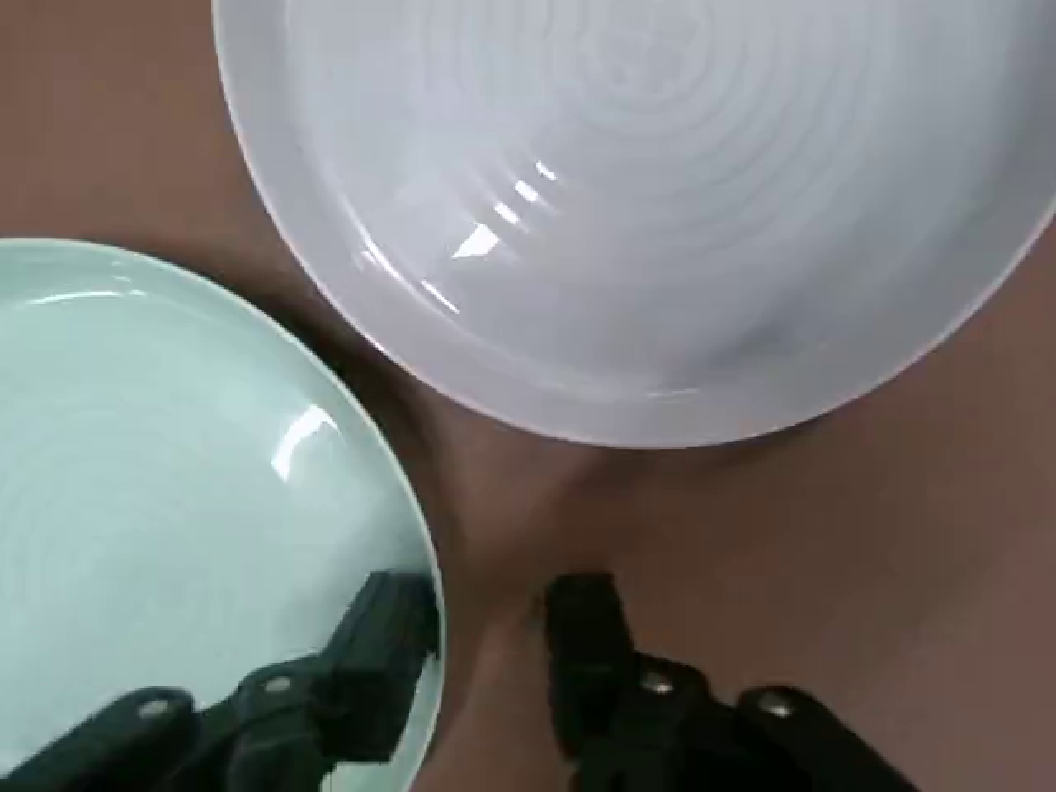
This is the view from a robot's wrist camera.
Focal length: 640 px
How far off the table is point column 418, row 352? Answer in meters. 0.015 m
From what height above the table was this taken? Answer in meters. 0.160 m
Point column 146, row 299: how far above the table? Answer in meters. 0.000 m
